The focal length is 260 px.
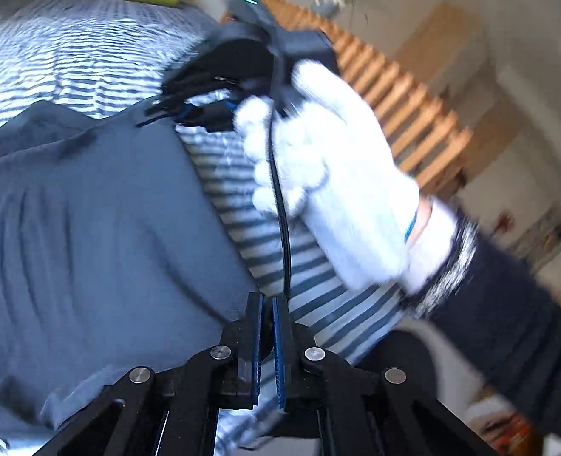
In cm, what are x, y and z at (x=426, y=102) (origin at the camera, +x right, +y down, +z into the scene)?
(38.9, -33.0, 55.8)

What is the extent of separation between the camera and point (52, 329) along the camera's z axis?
114mm

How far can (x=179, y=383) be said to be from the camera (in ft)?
0.192

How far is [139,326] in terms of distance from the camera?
15.2 centimetres

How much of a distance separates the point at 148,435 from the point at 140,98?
0.393 meters

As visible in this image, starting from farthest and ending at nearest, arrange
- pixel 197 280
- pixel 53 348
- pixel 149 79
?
pixel 149 79 > pixel 197 280 > pixel 53 348

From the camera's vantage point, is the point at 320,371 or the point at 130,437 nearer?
the point at 130,437

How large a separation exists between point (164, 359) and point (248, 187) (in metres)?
0.225

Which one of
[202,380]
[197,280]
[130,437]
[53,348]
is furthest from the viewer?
[197,280]

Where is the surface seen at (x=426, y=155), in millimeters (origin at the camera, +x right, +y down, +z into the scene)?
(379, -186, 587)

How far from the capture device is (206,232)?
0.223 meters

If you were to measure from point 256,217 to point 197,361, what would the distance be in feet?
0.779

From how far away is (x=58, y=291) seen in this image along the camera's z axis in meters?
0.126

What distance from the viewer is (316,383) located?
0.069 m

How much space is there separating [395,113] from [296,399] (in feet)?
2.459

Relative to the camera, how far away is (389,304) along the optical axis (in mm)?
328

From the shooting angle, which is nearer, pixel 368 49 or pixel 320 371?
pixel 320 371

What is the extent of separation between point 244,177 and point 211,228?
0.118 m

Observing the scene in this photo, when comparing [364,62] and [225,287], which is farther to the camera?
[364,62]

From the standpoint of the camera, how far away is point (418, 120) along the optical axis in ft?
1.903

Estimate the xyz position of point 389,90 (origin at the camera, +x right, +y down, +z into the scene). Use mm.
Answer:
(321, -395, 638)

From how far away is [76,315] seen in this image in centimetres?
13.0

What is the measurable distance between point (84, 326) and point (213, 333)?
9.5cm
